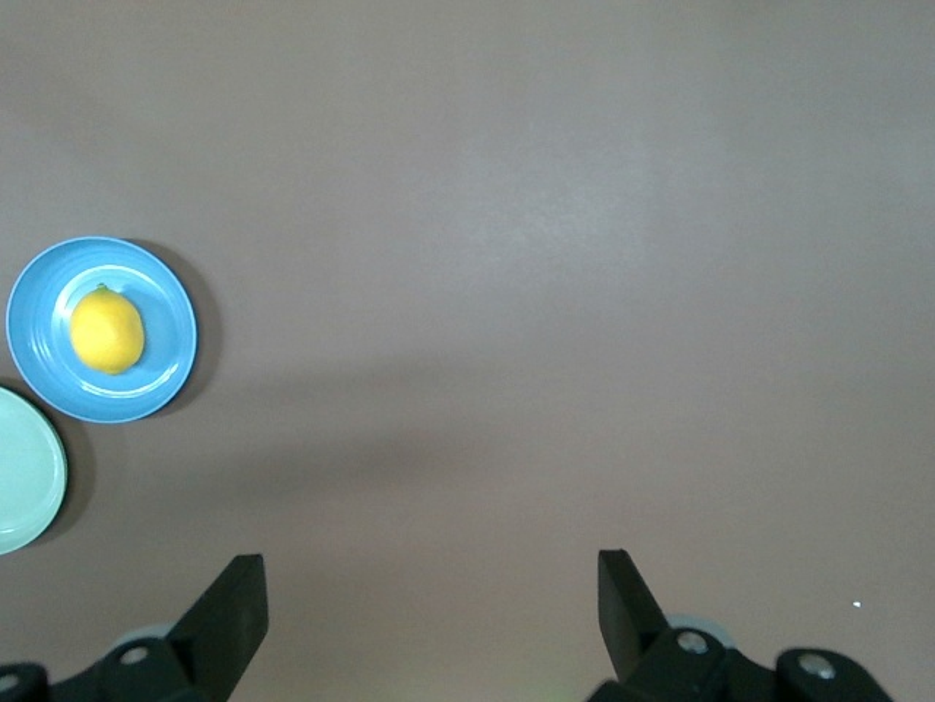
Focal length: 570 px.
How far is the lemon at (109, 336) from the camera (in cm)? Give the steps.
Real span ≈ 8.1 cm
Edges: (83, 297), (129, 366)
Apparent span = √((129 − 83)² + (366 − 297)²) = 83 px
Depth = focal length × real span ÷ apparent span = 570 × 8.1 ÷ 83 = 55.6 cm
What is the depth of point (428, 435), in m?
0.63
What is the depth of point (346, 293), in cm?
61.2
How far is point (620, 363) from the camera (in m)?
0.62
